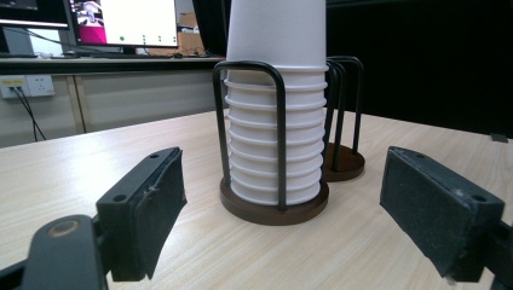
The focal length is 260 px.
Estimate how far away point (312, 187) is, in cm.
23.1
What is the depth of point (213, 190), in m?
0.273
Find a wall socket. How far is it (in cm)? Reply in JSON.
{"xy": [36, 83], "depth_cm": 111.6}
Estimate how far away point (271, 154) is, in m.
0.207
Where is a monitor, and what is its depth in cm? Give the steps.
Position in the image: (128, 24)
Opposite edges: (73, 26), (176, 26)
Apparent span = 176 - 73 = 103 px
True span: about 61.4 cm
Distance = focal length * true span / apparent span = 260 * 61.4 / 103 = 155.0 cm
